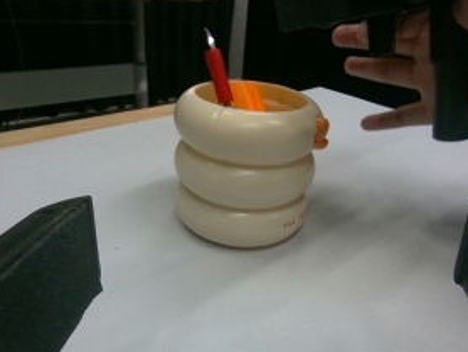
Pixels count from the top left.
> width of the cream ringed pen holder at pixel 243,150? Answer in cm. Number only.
9.6
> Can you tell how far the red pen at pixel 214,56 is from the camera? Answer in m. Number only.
0.265
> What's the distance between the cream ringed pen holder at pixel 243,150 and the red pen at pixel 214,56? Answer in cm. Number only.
8.8
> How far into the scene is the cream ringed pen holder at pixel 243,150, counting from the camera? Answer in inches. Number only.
8.8
